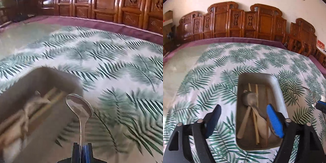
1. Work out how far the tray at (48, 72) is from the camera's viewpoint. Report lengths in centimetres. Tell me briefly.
Looks like 31.7 centimeters.
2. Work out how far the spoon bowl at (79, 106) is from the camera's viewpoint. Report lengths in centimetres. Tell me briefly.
Looks like 15.8 centimeters.
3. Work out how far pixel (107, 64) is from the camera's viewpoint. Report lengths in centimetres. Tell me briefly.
Looks like 41.6 centimeters.
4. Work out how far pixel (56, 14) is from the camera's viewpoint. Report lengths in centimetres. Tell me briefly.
Looks like 157.9 centimeters.
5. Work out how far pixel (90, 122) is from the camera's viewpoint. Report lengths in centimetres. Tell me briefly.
Looks like 26.0 centimeters.
